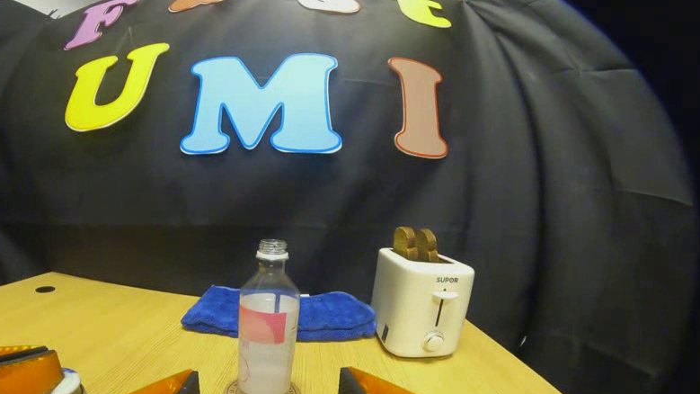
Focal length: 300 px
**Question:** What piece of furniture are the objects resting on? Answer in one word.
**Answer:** Table

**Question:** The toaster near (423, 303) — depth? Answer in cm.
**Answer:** approximately 36.6 cm

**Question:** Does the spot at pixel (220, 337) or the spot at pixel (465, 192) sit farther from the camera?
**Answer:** the spot at pixel (465, 192)

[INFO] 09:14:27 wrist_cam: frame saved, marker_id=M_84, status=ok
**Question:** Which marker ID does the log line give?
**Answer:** The marker ID is M_84.

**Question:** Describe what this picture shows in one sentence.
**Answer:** A bottle of cloudy liquid, a blue cloth and a white toaster holding two slices of bread sit on a light wooden table in front of a black curtain with colourful letters on it, with orange and black gripper parts at the bottom edge.

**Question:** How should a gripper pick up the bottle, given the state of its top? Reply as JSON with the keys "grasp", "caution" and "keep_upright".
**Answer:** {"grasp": "close gently around the sides of the body", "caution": "the top is open, so liquid could spill", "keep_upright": true}

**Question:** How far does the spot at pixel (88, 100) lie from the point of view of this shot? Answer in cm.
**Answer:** approximately 53.0 cm

